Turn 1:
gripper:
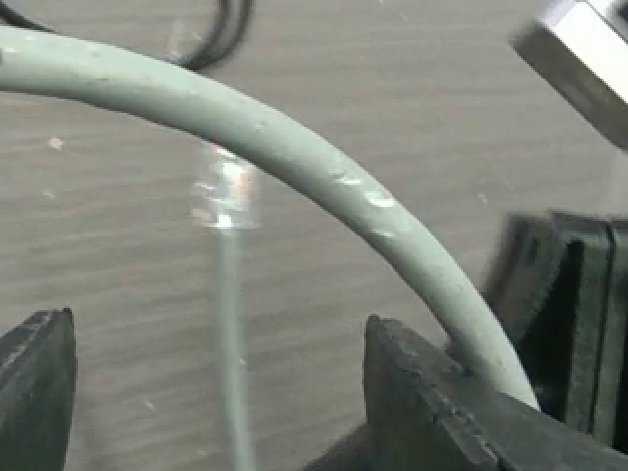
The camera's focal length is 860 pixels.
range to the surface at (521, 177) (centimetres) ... 46.8
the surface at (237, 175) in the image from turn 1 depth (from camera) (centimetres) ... 19.9
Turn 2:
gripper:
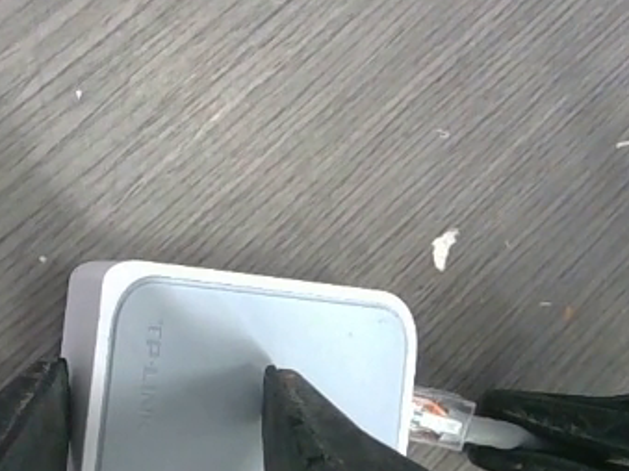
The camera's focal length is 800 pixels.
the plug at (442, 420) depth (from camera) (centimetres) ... 19.2
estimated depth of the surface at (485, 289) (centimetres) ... 21.0
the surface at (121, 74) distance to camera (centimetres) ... 15.6
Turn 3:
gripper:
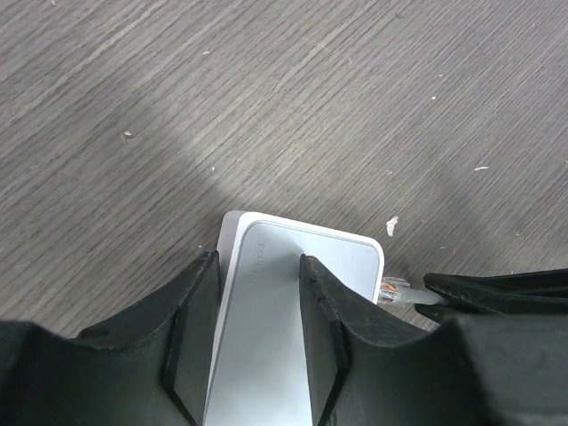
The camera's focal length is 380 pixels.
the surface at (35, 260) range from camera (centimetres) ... 13.6
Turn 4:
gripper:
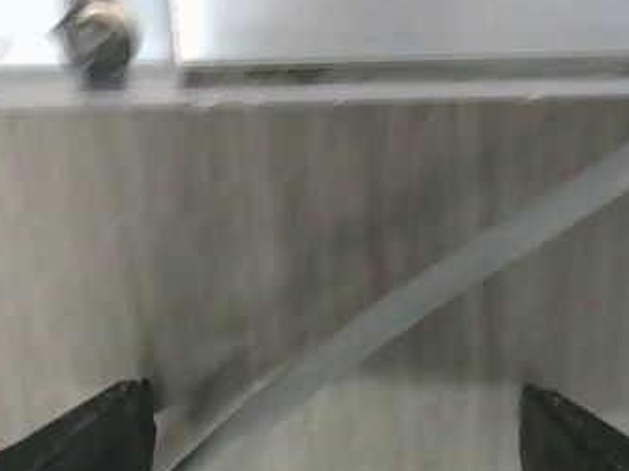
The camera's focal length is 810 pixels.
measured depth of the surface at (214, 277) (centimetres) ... 14.7
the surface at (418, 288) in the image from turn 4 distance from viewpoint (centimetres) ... 14.4
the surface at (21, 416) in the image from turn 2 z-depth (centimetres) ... 10.5
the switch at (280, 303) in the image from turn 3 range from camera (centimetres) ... 14.5
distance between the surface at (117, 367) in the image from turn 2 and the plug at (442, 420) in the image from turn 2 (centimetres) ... 8.8
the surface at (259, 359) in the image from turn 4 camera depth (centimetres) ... 15.1
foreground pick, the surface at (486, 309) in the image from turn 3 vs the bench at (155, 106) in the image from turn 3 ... bench at (155, 106) in the image from turn 3
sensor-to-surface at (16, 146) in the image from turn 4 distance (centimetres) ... 14.2
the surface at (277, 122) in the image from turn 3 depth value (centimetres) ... 16.6
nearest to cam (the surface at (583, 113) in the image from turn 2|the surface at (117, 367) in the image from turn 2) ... surface at (117, 367) in the image from turn 2
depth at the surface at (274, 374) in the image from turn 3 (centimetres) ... 14.7
